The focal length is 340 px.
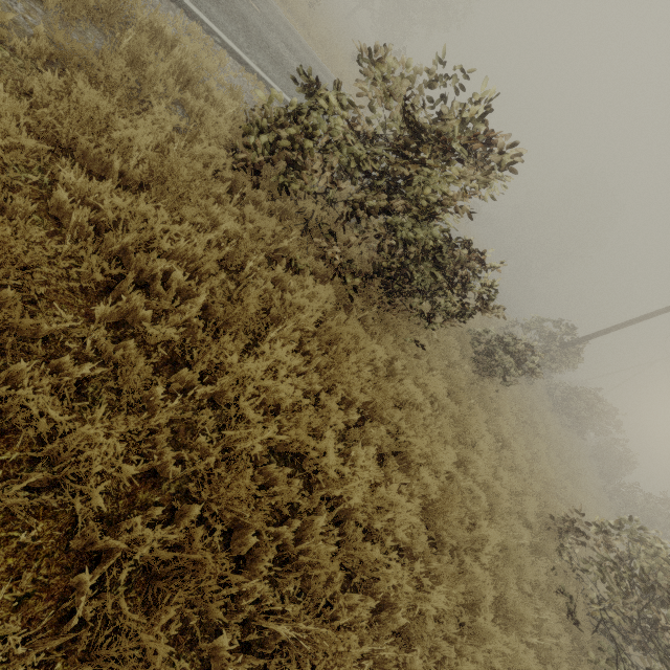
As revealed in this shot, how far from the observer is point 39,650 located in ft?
5.47

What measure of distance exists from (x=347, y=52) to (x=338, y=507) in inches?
1113

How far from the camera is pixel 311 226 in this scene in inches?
232

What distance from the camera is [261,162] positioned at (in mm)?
4707

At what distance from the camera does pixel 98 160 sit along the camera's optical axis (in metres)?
3.38

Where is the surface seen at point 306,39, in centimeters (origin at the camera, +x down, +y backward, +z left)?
(-1279, -1449, 125)

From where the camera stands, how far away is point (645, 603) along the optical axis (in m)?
6.45

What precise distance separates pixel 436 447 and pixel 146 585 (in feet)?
14.0

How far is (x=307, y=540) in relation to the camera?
3.13 metres

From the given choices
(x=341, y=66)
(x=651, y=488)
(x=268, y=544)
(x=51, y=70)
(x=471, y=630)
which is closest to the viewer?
(x=268, y=544)

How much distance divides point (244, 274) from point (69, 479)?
2.79 m

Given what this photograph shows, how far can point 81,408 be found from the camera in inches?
96.3

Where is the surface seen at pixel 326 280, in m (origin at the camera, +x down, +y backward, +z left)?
(-0.97, -5.92, 0.16)

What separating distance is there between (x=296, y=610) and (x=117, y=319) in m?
2.90

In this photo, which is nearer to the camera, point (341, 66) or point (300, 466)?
point (300, 466)

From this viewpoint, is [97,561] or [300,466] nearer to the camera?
[97,561]

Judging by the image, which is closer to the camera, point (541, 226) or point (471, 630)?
point (471, 630)

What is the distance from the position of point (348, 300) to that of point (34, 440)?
14.5 ft

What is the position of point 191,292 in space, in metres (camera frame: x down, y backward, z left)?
(-0.44, -3.46, 1.48)

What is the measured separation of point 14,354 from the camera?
2.28 m

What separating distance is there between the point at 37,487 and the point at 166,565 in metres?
1.02

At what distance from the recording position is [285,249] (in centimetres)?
516

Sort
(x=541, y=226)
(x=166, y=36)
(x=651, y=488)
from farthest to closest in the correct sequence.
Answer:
(x=651, y=488) > (x=541, y=226) > (x=166, y=36)
